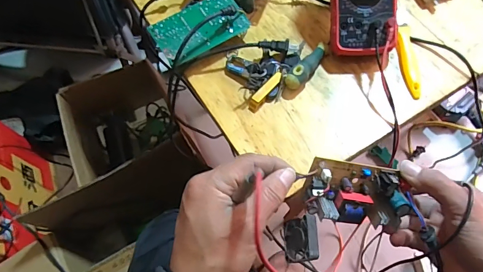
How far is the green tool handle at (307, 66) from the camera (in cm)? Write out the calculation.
Edges: (285, 87), (324, 50)
Real span ≈ 7.2 cm
Apparent span = sqrt((324 - 285)^2 + (87 - 50)^2) = 54 px
Focal length ≈ 360 px
Distance from the camera = focal length * real span / apparent span = 360 * 7.2 / 54 = 48.0 cm
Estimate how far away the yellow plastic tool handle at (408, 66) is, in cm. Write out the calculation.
Edges: (399, 25), (417, 100)
Real span ≈ 10.4 cm
Apparent span = sqrt((417 - 399)^2 + (100 - 25)^2) = 77 px
Distance from the camera = focal length * real span / apparent span = 360 * 10.4 / 77 = 48.6 cm
